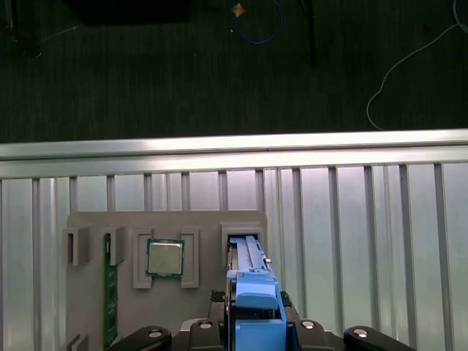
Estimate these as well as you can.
The breadth of the processor chip is about 3.5 centimeters.
Comparing the disk with the plate, the object at greater depth is the plate.
The memory stick sits 28.0 centimeters from the camera.
